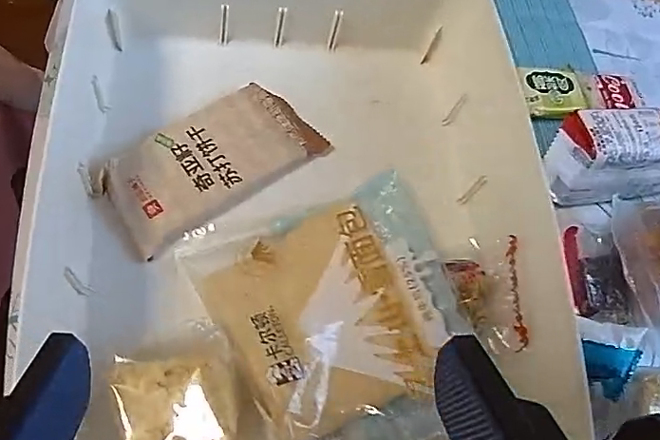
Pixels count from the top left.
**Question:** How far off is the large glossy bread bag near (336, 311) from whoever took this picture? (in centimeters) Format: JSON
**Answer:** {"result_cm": 26.9}

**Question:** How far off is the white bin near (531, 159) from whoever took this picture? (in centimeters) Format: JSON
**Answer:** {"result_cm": 26.4}

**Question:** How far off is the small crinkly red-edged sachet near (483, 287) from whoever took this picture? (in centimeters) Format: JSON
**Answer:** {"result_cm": 27.8}

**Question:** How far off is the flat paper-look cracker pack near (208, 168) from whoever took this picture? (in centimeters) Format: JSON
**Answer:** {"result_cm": 32.0}

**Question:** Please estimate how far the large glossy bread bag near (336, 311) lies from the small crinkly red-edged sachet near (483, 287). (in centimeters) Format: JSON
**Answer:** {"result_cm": 7.9}

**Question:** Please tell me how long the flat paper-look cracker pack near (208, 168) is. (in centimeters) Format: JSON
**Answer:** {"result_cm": 12.0}

